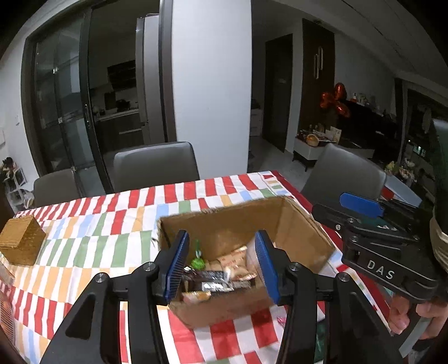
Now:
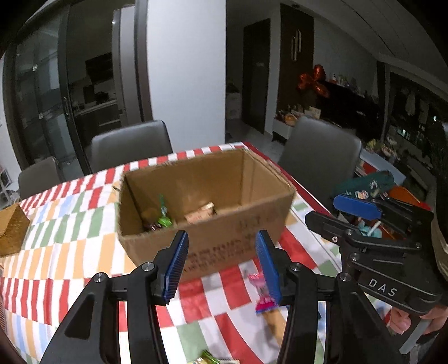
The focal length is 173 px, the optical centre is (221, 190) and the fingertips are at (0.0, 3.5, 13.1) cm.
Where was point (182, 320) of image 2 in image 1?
[213, 356]
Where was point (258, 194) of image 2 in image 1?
[293, 242]
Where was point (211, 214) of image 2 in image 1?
[245, 258]
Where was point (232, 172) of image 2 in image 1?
[269, 218]
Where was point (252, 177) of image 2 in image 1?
[290, 225]
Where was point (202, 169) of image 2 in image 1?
[239, 215]
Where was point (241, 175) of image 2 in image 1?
[277, 221]
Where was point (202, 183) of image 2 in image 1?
[238, 227]
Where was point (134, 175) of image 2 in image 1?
[171, 221]
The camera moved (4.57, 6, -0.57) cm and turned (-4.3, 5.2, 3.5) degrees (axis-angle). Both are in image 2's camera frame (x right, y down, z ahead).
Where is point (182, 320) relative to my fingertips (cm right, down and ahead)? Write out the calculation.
In image 1: (213, 356)
Lens distortion: too large to triangulate
Estimated depth ≈ 20.8 cm
Right of the camera ≈ -6.2 cm
Down from the camera ≈ 20.2 cm
Offset = (right, down, depth) - fingertips = (-6.2, 20.2, 20.8) - (0.0, 3.5, 13.1) = (-6.2, 16.7, 7.7) cm
Between the fingers? no
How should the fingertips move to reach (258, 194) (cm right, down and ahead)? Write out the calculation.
In image 1: (293, 242)
Lens distortion: too large to triangulate
Estimated depth ≈ 32.1 cm
Right of the camera = (x - centre x) × depth / focal length = (258 - 221) × 32.1 / 173 = 6.9 cm
Down from the camera = (y - centre y) × depth / focal length = (194 - 190) × 32.1 / 173 = 0.7 cm
Offset = (right, down, depth) - fingertips = (6.9, 0.7, 32.1) - (0.0, 3.5, 13.1) = (6.9, -2.8, 19.0) cm
Between the fingers? no
